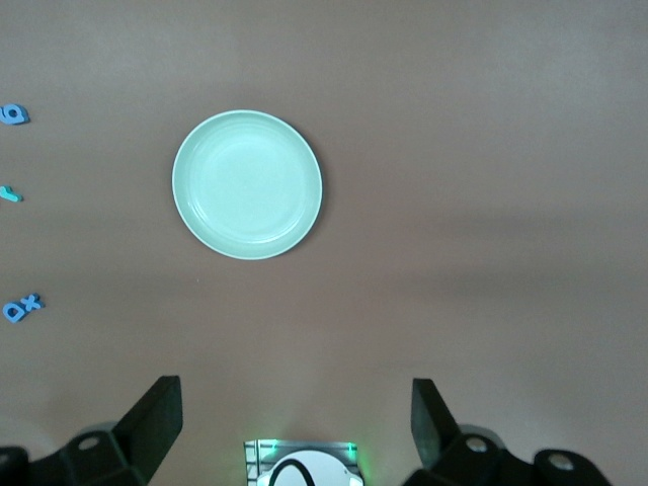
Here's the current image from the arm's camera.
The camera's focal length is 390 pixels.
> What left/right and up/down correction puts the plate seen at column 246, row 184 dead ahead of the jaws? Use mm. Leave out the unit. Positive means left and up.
(+95, +98)
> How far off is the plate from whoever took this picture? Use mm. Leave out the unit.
536
